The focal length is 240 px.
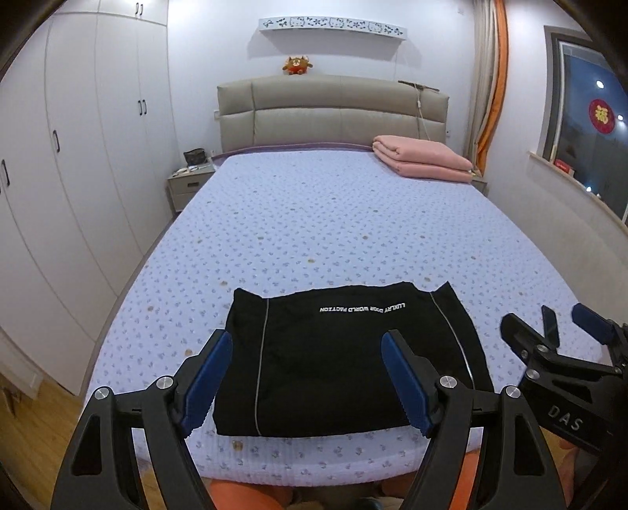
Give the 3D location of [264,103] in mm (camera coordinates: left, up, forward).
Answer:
(339, 1253, 1514)

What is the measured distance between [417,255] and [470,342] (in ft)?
1.283

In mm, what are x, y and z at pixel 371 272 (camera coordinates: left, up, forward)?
(-183, -13, 696)

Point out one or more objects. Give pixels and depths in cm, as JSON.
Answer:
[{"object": "folded pink blanket", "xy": [424, 157], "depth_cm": 125.0}, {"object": "black garment", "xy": [334, 361], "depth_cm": 41.9}, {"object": "nightstand", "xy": [188, 184], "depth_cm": 179.6}, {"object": "bed", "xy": [314, 220], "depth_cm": 91.5}]

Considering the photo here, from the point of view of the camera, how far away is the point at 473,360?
38.3cm

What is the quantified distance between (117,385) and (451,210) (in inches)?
56.00

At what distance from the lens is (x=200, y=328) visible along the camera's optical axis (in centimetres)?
54.2

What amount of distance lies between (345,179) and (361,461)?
48.98 inches

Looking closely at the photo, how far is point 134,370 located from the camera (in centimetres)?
44.1

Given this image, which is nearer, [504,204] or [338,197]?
[338,197]

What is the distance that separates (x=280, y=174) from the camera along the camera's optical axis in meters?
1.311

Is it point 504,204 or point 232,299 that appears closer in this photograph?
point 232,299

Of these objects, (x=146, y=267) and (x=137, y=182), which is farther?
(x=137, y=182)

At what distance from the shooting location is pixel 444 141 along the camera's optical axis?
1.645 m

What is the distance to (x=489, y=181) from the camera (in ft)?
5.685

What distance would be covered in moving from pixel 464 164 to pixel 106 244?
2.313 metres

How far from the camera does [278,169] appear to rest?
1381mm

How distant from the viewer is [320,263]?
73.5 centimetres
